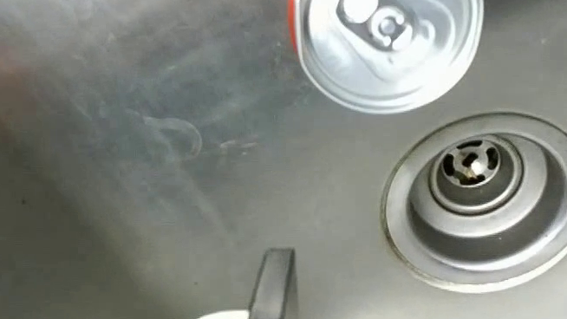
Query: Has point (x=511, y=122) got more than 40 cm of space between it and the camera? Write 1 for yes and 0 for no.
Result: 0
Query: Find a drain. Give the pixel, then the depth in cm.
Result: (x=487, y=201), 32.6 cm
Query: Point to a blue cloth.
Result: I can't spot any blue cloth.
